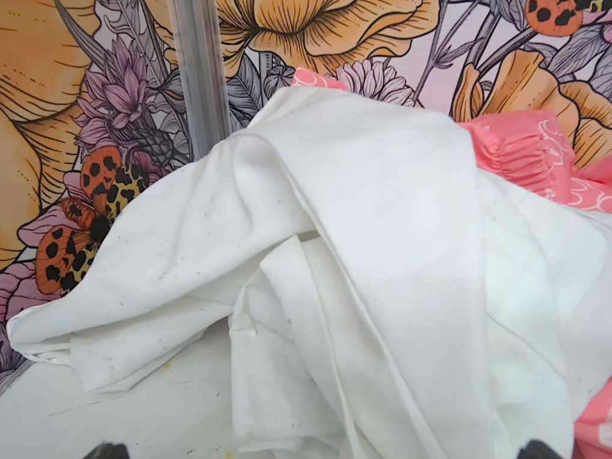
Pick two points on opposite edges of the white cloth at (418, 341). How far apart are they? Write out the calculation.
Real size ≈ 24.5 cm
Edges: (166, 178), (572, 441)
Apparent size = √((572 - 166)² + (441 - 178)²) = 484 px
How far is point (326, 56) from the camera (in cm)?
45.8
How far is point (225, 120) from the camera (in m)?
0.52
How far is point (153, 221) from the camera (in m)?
0.24
